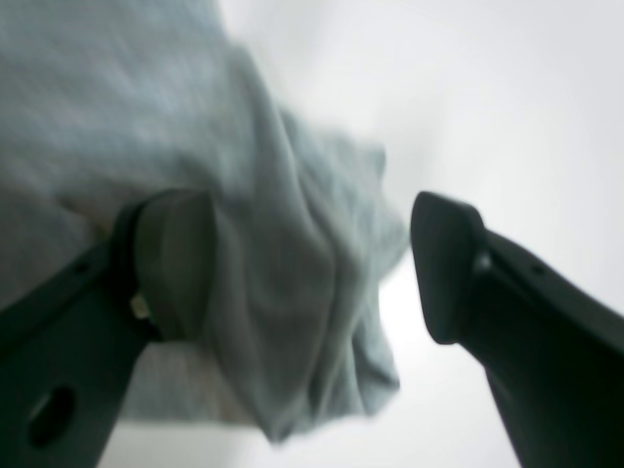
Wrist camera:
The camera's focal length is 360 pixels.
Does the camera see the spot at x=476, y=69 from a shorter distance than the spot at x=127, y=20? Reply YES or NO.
NO
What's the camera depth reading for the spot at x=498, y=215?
8.6 in
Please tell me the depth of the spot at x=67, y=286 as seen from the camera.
2.7 in
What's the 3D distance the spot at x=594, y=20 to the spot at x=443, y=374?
9.5 in
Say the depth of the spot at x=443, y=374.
8.2 in
